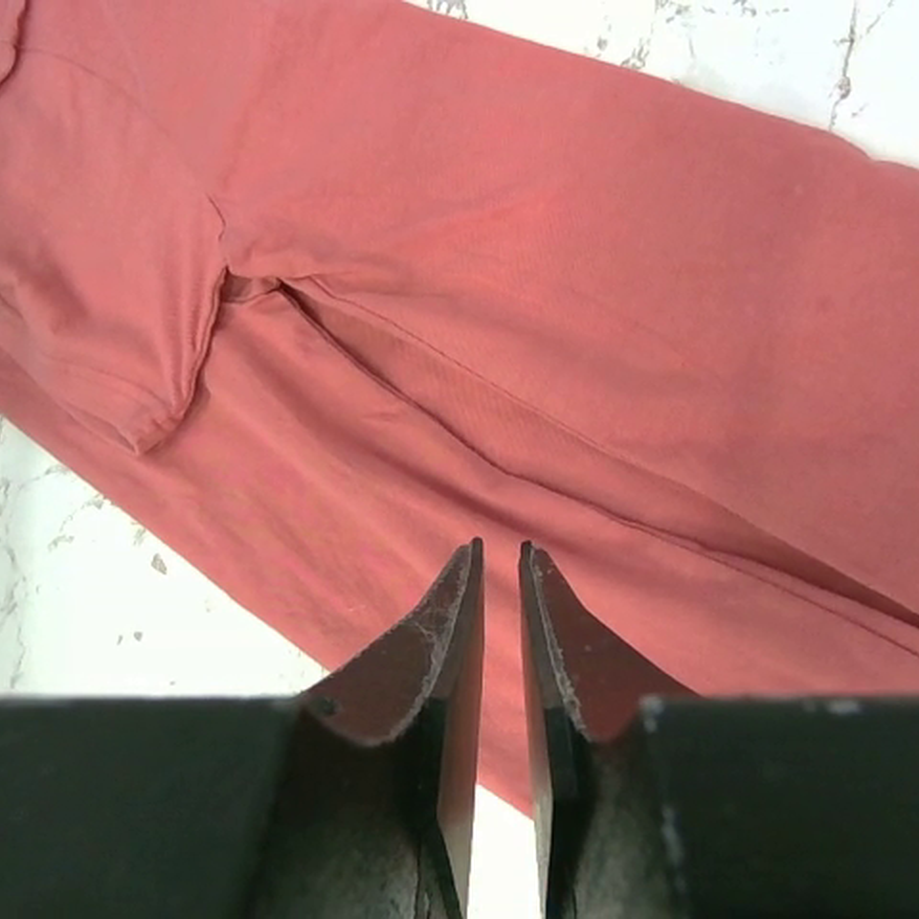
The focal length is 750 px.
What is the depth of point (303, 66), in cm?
31.3
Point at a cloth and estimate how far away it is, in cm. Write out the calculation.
Location: (357, 286)
Edge pixels: (513, 39), (513, 799)
Span in pixels = 799 - 39 = 760 px
Physical span ≈ 27.9 cm
Distance = focal length · physical span / span in pixels = 750 · 27.9 / 760 = 27.5 cm
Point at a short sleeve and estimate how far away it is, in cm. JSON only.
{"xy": [56, 224], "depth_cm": 35.8}
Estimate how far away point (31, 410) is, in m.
0.358
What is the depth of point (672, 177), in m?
0.256
